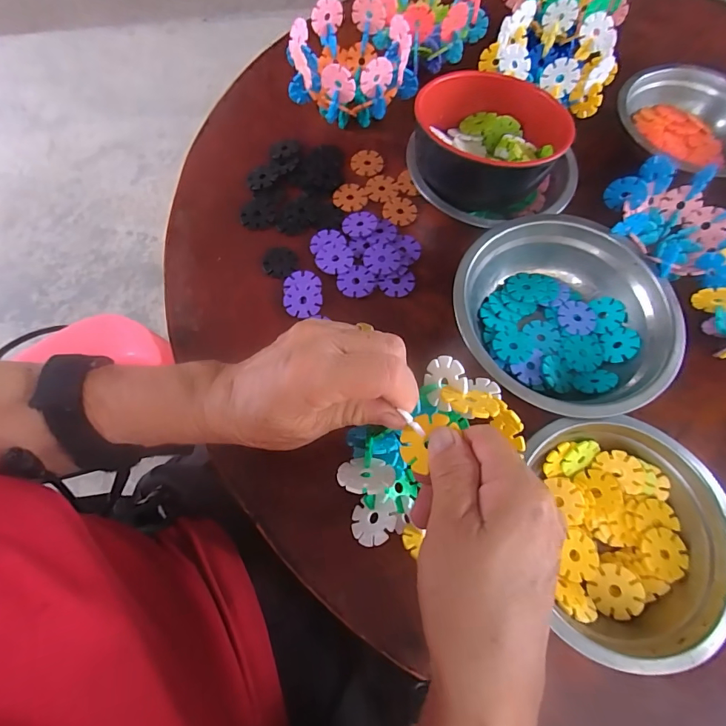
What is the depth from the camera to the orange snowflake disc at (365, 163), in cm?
42.0
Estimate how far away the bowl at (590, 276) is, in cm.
33.1
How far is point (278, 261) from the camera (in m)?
0.37
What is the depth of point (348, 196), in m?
0.40
